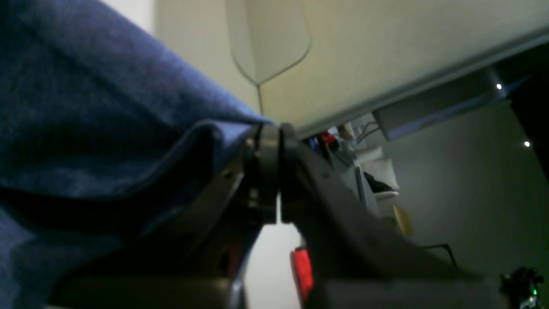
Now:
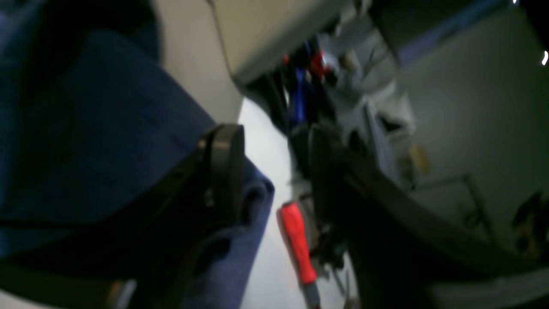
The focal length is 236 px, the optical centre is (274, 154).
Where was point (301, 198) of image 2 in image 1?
[307, 245]
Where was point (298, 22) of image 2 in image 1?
[326, 115]
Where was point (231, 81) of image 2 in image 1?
hidden
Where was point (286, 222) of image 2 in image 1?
[297, 264]
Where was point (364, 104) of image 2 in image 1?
[356, 168]
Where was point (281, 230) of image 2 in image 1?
[292, 270]
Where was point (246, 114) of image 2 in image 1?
hidden
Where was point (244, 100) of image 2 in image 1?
hidden
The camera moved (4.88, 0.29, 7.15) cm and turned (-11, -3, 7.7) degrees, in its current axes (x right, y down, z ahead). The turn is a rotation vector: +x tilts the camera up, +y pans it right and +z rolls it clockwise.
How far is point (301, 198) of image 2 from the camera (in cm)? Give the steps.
Same point in image 1: (307, 245)
Lens distortion: small
Corrected for the turn = (307, 245) rotated by (11, 3, -7.7) degrees = (326, 191)
Shift in x = 326 - 301 = 25 px
Pixels from centre = 326 - 274 = 52 px
Depth = (focal length * move right - pixels from centre * move ahead) / shift = (236 * 4.88 - 52 * 7.15) / 25 = (1151.68 - 371.8) / 25 = 779.88 / 25 = 31.2 cm
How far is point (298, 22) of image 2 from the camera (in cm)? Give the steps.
Same point in image 1: (326, 115)
Lens distortion: small
Corrected for the turn = (326, 115) rotated by (11, 3, -7.7) degrees = (333, 57)
Shift in x = 333 - 298 = 35 px
Pixels from centre = 333 - 274 = 59 px
Depth = (focal length * move right - pixels from centre * move ahead) / shift = (236 * 4.88 - 59 * 7.15) / 35 = (1151.68 - 421.85) / 35 = 729.83 / 35 = 20.9 cm
